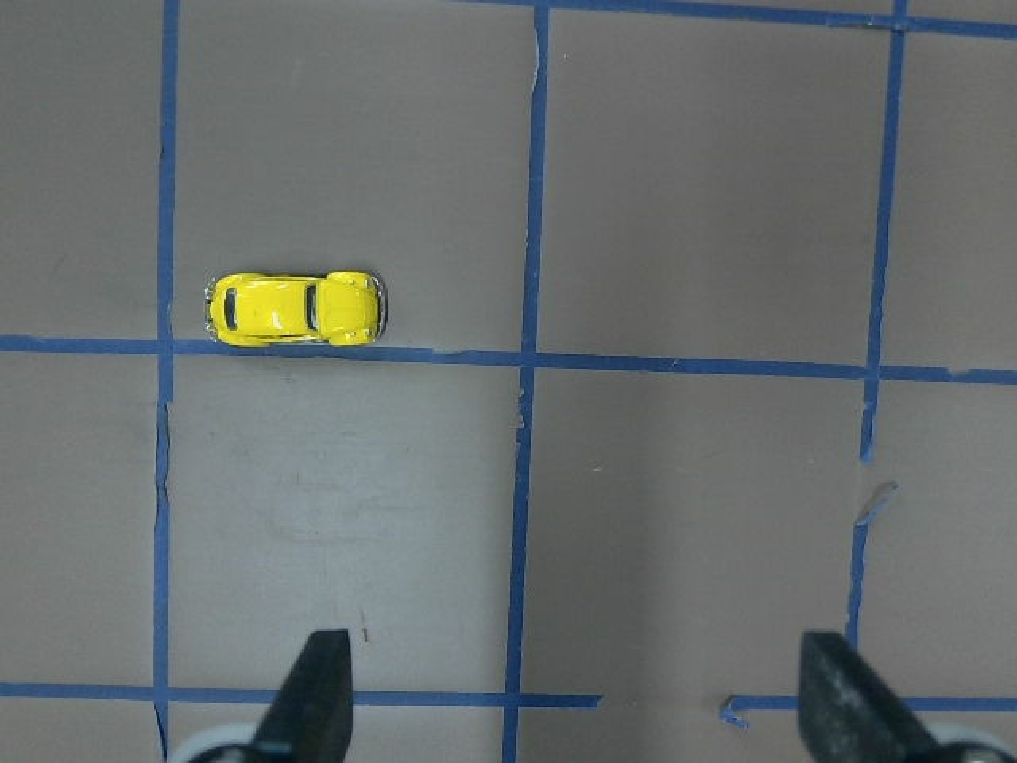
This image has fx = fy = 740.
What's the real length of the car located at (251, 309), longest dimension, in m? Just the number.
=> 0.111
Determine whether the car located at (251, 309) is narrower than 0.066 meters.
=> Yes
